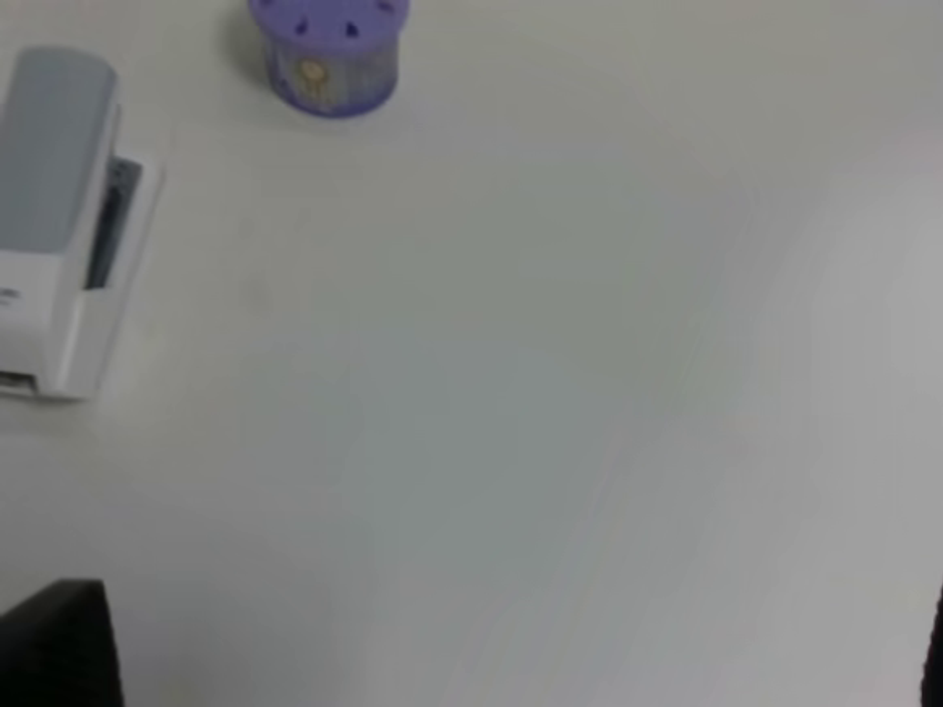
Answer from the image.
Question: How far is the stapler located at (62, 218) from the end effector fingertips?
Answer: 31.1 centimetres

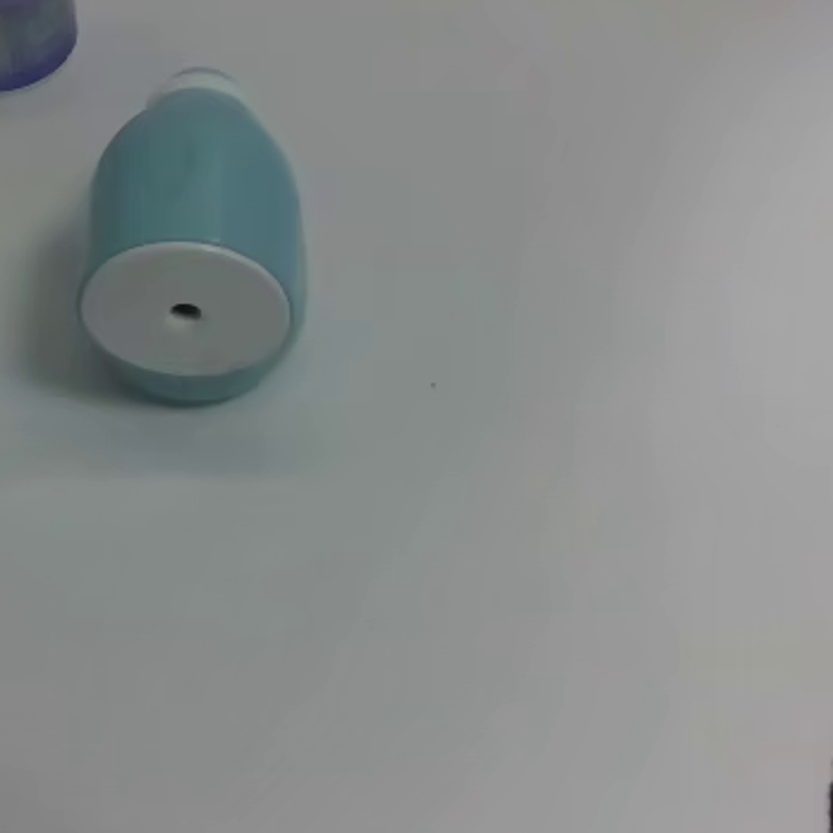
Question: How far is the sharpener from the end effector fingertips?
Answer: 27.5 centimetres

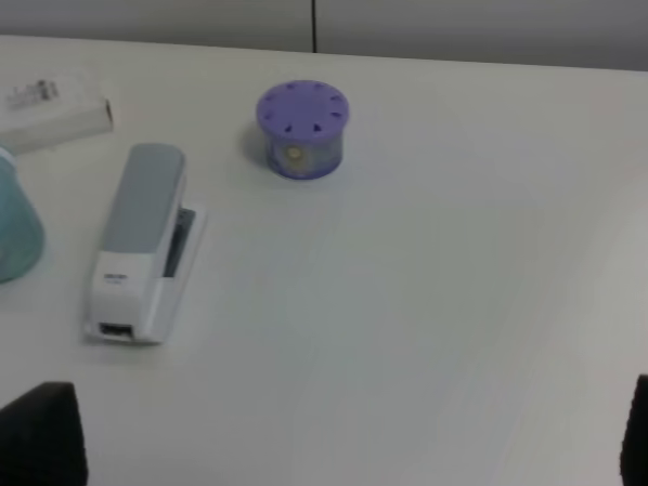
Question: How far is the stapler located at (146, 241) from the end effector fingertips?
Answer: 32.1 centimetres

